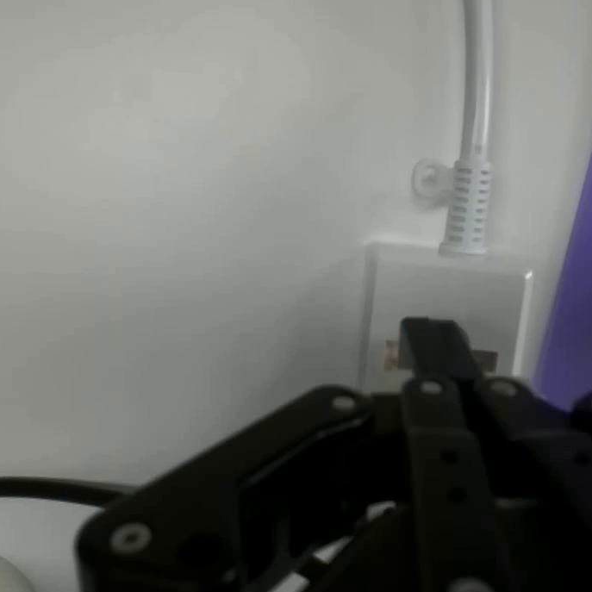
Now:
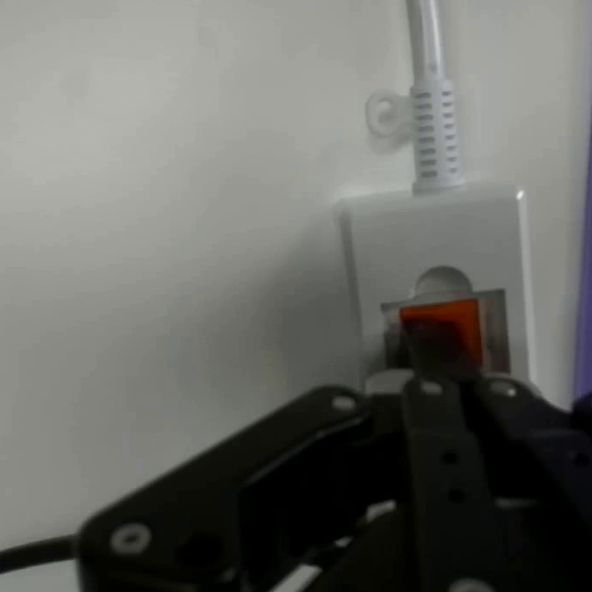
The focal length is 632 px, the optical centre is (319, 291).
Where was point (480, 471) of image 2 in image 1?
on the gripper
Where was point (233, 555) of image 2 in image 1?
on the gripper
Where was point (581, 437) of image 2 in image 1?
on the gripper
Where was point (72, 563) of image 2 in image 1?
on the gripper
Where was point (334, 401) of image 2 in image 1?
on the gripper
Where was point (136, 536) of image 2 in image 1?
on the gripper
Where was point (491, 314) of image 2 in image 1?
hidden
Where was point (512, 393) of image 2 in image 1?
on the gripper
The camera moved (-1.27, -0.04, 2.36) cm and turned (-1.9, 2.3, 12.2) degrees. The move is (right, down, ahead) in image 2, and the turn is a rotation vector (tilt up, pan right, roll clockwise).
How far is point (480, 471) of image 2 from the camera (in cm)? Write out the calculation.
Match in image 1: it moves with the camera, so can't triangulate
Depth by eye ≈ 9.4 cm
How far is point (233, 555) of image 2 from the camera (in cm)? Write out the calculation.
Match in image 1: it moves with the camera, so can't triangulate
Depth by eye ≈ 8.7 cm
